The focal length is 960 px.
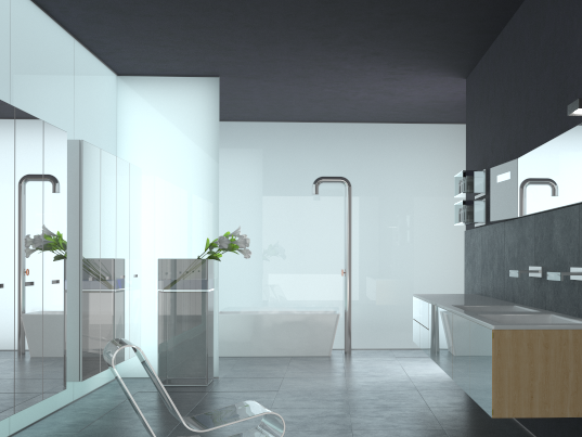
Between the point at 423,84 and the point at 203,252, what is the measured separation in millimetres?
3583

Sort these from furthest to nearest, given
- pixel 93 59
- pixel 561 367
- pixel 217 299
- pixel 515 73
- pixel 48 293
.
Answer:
pixel 217 299 → pixel 93 59 → pixel 515 73 → pixel 48 293 → pixel 561 367

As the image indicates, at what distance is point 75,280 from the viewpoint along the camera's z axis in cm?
901

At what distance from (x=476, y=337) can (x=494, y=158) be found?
4046mm

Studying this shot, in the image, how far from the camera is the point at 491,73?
10.2 m

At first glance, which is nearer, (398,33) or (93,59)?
(398,33)

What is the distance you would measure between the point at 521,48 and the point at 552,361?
382cm

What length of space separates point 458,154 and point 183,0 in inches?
320

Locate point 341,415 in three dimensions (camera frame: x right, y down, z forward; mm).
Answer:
(481, 1870, 9038)

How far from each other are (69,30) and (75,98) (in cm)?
70

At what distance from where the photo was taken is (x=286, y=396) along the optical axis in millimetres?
10409

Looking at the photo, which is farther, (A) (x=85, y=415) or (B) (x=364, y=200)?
(B) (x=364, y=200)

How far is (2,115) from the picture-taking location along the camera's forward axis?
22.7 ft

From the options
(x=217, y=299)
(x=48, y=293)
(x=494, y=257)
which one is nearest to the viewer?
(x=48, y=293)

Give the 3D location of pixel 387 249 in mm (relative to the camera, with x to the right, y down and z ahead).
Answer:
(1608, 523, 15942)

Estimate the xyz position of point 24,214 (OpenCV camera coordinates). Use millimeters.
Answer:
(-1964, -26, 7372)

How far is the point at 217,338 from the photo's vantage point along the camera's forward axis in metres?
12.2

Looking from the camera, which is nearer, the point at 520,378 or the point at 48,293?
the point at 520,378

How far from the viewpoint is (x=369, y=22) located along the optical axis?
9.40 metres

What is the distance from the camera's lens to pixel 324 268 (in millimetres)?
15969

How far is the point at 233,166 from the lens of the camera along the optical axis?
16.1 metres

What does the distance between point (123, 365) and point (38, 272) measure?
4.71 meters

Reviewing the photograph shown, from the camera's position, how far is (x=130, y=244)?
11.1 m
